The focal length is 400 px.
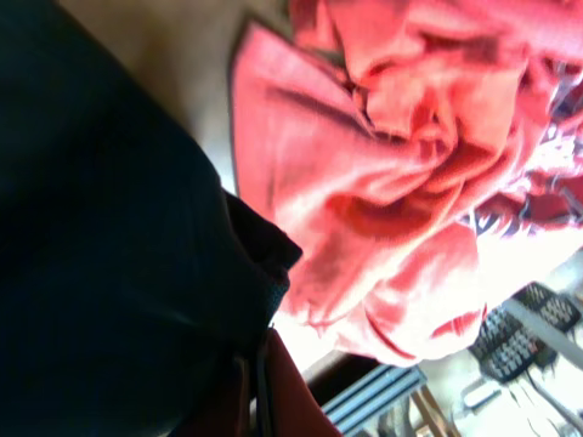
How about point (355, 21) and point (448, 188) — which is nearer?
point (355, 21)

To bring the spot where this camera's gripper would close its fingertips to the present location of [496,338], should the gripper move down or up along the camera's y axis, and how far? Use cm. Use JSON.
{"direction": "down", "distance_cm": 42.9}

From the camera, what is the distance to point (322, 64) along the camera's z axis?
192 millimetres

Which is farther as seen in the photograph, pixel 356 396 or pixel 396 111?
pixel 396 111

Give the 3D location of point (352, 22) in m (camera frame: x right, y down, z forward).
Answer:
(0.024, -0.077, 0.158)

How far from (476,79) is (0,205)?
8.52 inches

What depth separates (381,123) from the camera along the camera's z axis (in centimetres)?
20.4

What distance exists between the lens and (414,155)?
0.708 ft

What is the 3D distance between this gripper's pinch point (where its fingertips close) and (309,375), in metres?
0.239

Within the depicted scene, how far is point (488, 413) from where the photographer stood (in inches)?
85.98

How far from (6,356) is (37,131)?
0.313 ft

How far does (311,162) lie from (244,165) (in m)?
0.034

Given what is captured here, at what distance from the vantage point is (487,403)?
7.064 feet

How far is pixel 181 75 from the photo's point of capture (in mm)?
176

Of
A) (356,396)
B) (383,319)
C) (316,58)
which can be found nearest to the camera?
(356,396)

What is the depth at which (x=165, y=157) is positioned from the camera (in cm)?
16.5

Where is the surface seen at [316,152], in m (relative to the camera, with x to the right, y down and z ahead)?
(0.012, -0.033, 0.198)

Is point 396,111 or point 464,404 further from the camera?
point 464,404

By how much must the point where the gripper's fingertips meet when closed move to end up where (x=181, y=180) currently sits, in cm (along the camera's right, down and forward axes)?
(-3.8, -5.1, 7.4)

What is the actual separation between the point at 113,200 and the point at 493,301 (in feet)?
1.032

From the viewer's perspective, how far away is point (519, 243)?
11.03 inches

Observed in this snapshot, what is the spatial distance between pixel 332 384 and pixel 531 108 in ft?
0.634

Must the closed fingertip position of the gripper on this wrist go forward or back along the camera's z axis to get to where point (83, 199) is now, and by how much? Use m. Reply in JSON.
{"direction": "forward", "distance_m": 0.066}

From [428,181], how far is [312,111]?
79 mm

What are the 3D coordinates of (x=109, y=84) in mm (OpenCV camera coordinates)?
(-74, -55, 153)

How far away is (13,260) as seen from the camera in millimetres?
155

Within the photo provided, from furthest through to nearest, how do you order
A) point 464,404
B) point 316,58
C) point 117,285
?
point 464,404
point 316,58
point 117,285
